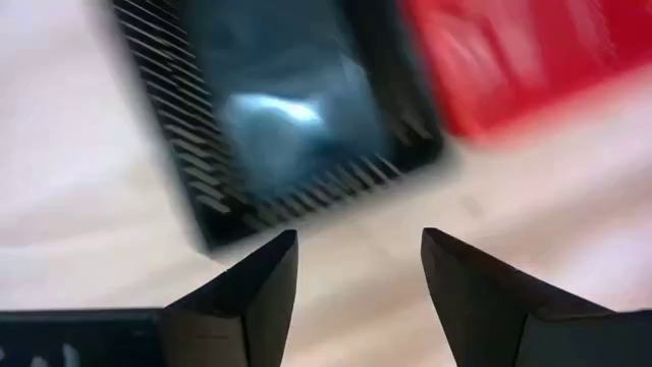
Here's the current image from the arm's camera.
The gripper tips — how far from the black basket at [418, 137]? about 14.3 centimetres
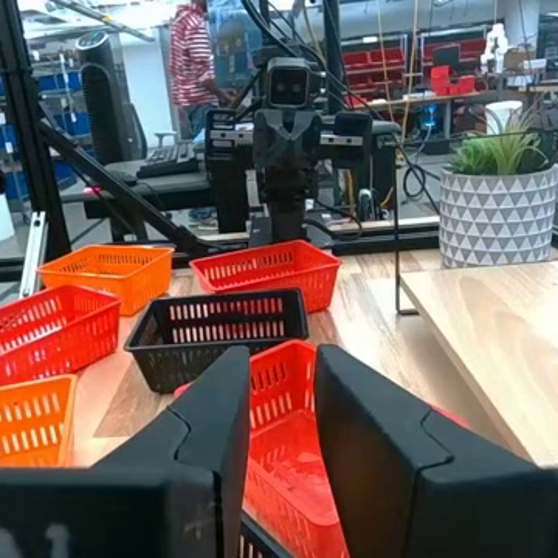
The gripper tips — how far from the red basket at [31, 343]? about 43.3 centimetres
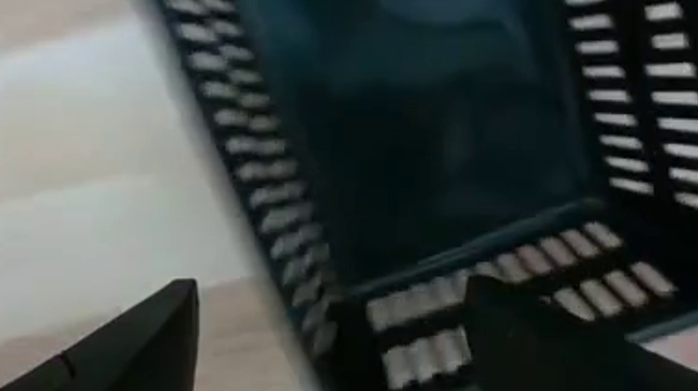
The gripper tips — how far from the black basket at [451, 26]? about 9.9 centimetres
